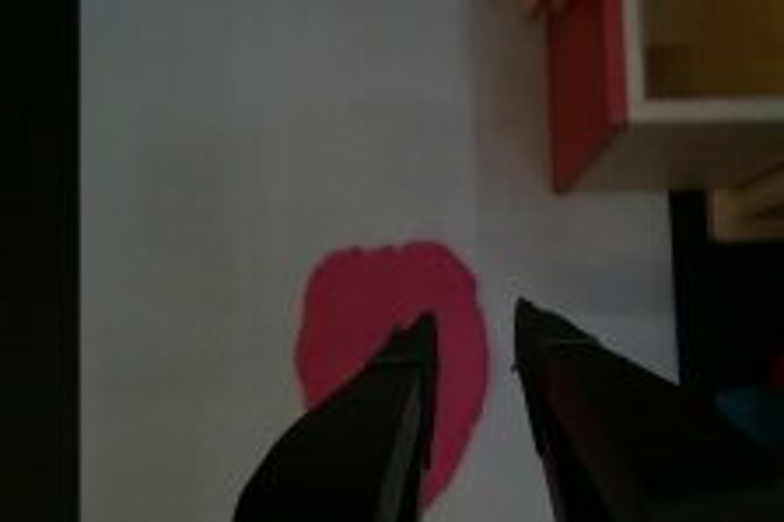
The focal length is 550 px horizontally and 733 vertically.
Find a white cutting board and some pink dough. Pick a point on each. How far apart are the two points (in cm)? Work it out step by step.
White cutting board: at (176, 211), depth ≈ 28.4 cm
Pink dough: at (355, 324), depth ≈ 28.4 cm
Offset in the image plane ≈ 10.3 cm
Depth offset = 28.4 - 28.4 = 0.0 cm
Distance = √(offset in the image plane² + depth offset²) = √(10.3² + 0.0²) = 10.3 cm
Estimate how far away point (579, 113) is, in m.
0.24
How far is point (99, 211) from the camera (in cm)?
28.2
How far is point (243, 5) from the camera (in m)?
0.29
